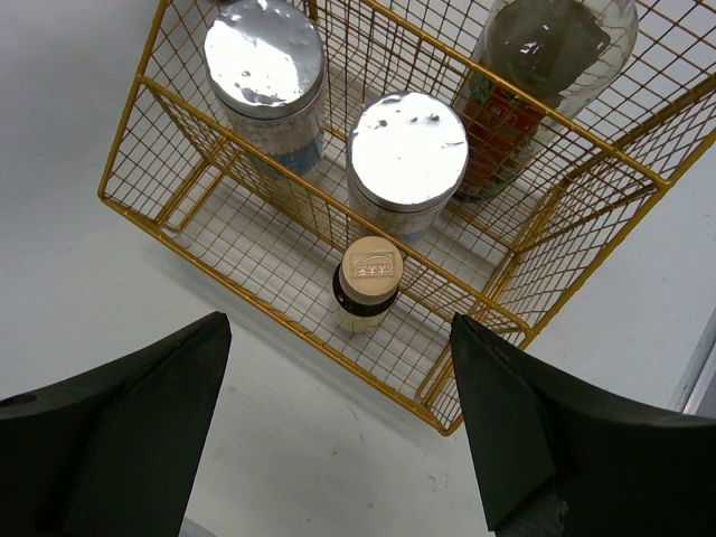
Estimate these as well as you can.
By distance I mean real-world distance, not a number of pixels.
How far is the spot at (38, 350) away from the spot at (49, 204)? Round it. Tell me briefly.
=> That's roughly 5 inches.
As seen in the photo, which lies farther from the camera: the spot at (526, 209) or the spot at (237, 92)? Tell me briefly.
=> The spot at (526, 209) is the farther one.
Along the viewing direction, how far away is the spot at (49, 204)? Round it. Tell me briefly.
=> Maybe 15 inches.
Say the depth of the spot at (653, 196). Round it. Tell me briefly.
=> 7 inches, roughly.
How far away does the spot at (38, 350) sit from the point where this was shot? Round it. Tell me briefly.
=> It's roughly 15 inches from the lens.
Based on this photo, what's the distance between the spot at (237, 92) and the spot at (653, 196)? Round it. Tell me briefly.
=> About 8 inches, straight-line.
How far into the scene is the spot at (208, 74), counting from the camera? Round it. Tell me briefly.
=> Roughly 8 inches.
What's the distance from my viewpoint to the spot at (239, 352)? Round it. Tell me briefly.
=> 15 inches.
